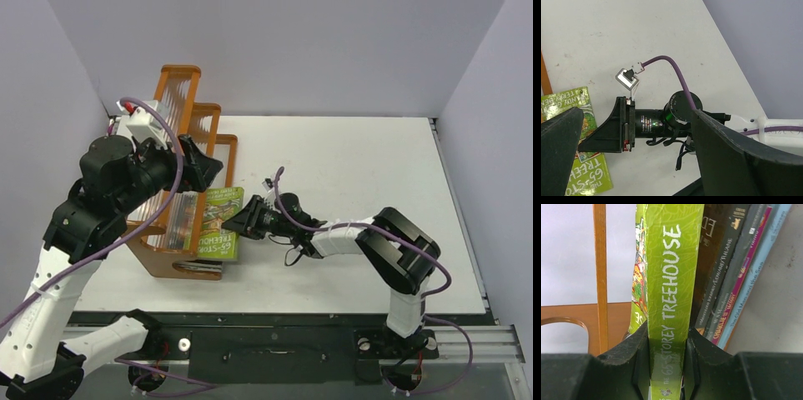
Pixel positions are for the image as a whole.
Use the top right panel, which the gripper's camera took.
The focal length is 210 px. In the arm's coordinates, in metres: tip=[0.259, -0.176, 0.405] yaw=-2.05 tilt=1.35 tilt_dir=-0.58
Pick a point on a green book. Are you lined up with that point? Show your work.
Green book: at (583, 174)
Going straight down, the gripper lands at: (570, 164)
Gap right in the picture ≈ 0.014 m
Gap up in the picture ≈ -0.027 m
Picture right, in the arm's axes = (cos(yaw), sin(yaw)) = (cos(-2.05), sin(-2.05)) = (-0.461, -0.887)
Picture up, in the arm's axes = (-sin(yaw), cos(yaw)) = (0.887, -0.461)
Move = gap right × picture right + gap up × picture up = 0.014 × (-0.461, -0.887) + (-0.027) × (0.887, -0.461) = (-0.030, 0.000) m
Target = tip + move = (0.259, -0.176) + (-0.030, 0.000) = (0.229, -0.176) m
Distance to move = √((-0.030)² + 0.000²) = 0.030 m
Lined up (within 0.02 m)? 0.030 ≥ 0.02, so no
